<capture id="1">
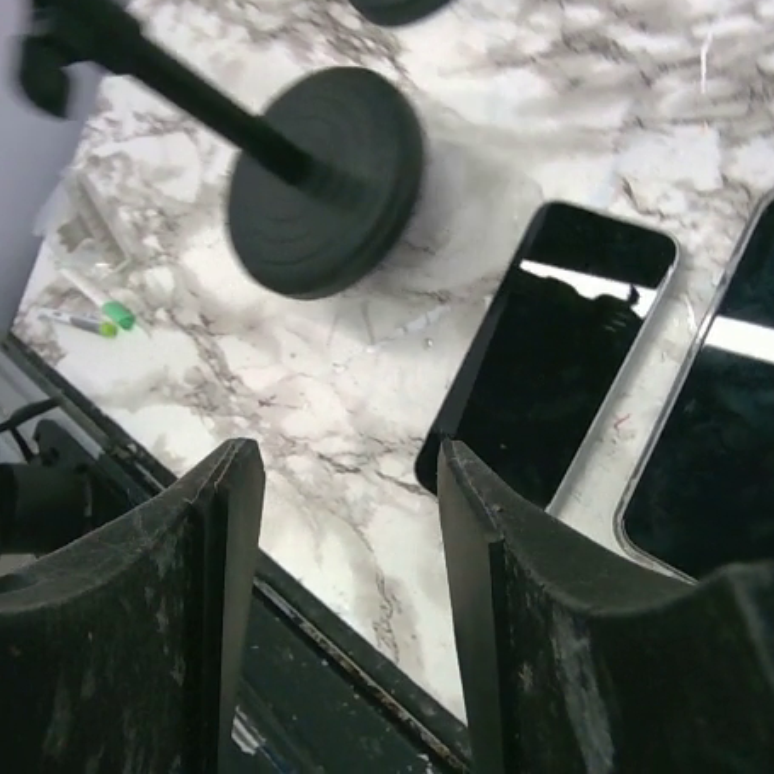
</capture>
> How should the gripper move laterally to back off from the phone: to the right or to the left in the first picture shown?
left
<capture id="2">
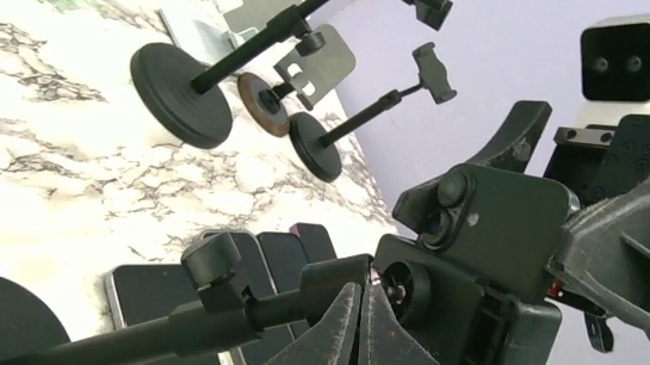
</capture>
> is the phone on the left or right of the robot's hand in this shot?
left
